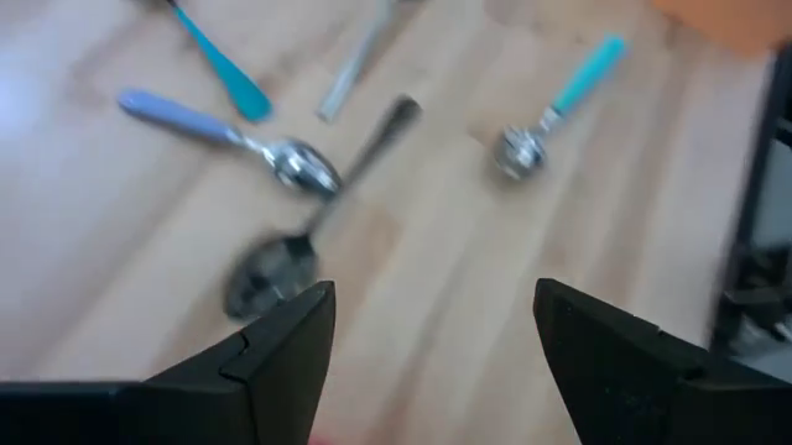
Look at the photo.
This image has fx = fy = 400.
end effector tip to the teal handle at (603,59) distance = 0.334 m
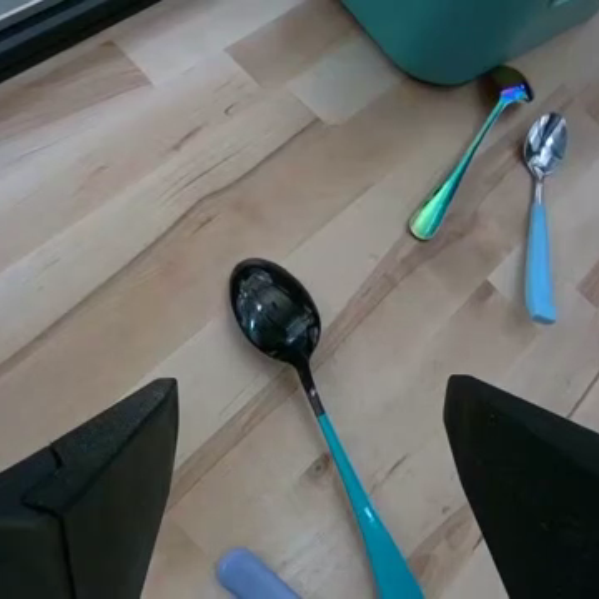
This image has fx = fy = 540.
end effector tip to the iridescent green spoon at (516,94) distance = 0.348 m
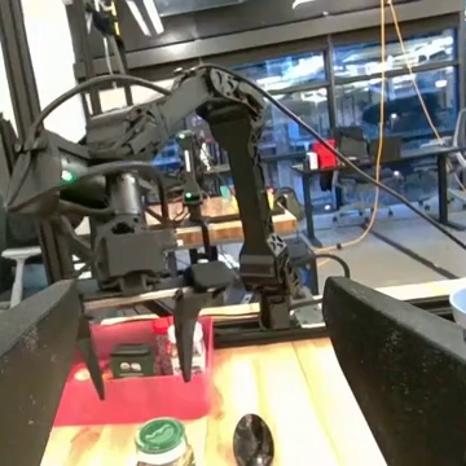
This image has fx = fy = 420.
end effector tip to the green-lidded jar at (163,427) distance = 0.295 m
